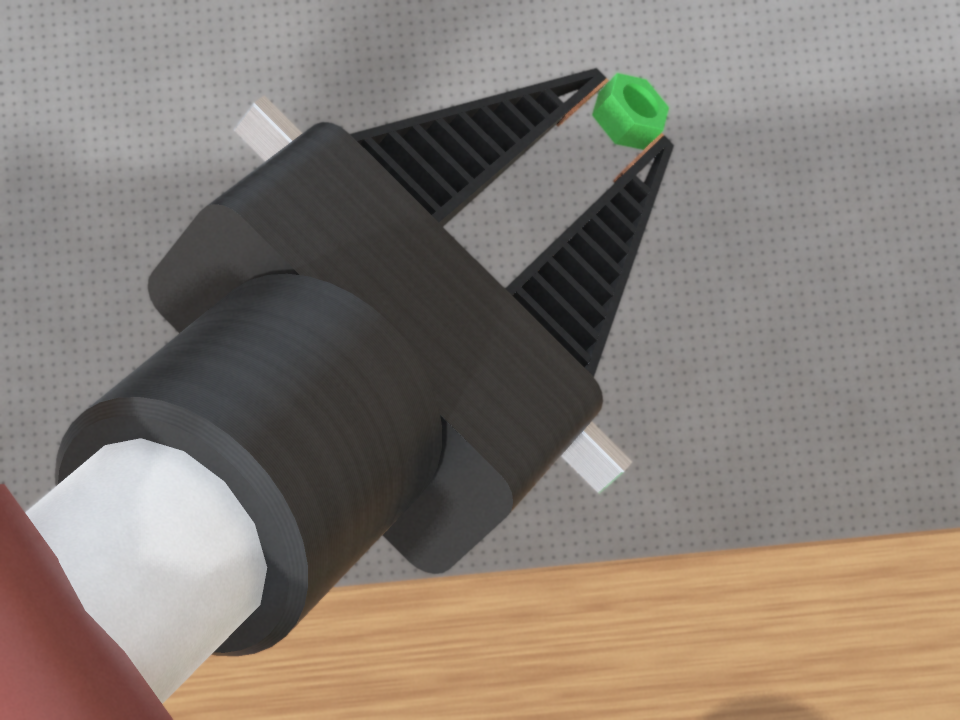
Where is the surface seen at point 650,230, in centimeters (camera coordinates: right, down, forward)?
(13.2, -10.0, 185.2)

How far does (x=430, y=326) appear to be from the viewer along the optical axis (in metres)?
0.57

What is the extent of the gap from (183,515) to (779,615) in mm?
444

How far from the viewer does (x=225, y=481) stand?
1.662 feet

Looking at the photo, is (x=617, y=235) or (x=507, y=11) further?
(x=507, y=11)

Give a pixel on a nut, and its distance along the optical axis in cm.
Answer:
(630, 111), 69.6 cm

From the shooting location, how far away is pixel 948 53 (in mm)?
1874

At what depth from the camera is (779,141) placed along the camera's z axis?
1863 millimetres

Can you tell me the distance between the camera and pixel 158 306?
586mm

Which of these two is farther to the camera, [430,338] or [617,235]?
[617,235]

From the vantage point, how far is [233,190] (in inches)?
22.33

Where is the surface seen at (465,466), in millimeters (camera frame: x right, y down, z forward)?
(-3, 25, 563)

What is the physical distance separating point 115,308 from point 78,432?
1339mm

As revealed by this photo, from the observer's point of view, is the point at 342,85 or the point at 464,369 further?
the point at 342,85

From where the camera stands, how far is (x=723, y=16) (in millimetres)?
1881

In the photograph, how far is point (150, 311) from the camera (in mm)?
1845

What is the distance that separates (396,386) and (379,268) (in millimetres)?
44

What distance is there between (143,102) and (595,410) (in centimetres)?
132.9
